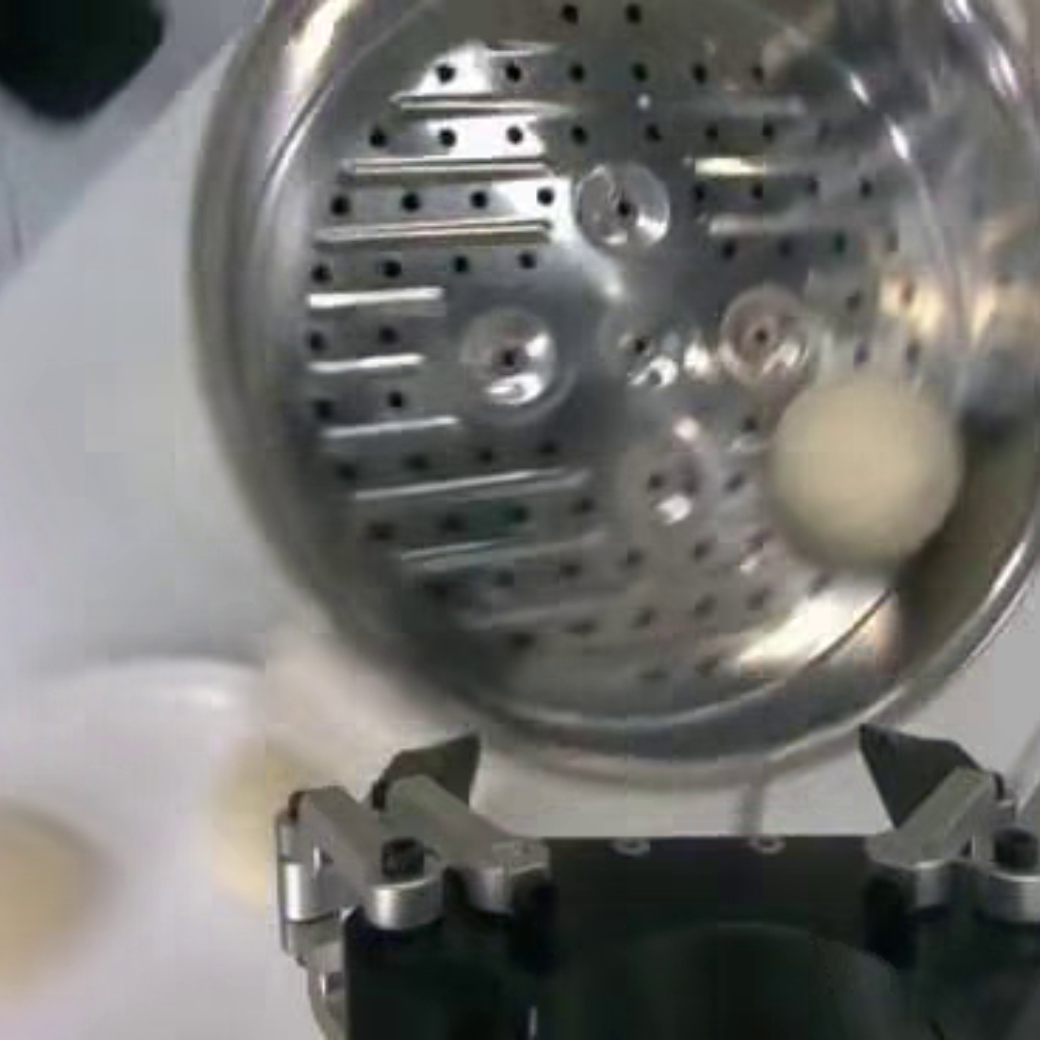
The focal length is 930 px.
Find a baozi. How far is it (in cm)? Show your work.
Position in the image: (860, 464)
Edges: (796, 398), (934, 536)
Apparent span = √((934 − 796)² + (536 − 398)²) = 195 px
Real span ≈ 7.3 cm
Distance = focal length × real span ÷ apparent span = 930 × 7.3 ÷ 195 = 34.8 cm
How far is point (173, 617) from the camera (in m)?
0.448
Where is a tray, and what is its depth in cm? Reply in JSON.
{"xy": [575, 340], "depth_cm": 35.2}
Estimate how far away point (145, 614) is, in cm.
44.5
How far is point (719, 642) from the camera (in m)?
0.372
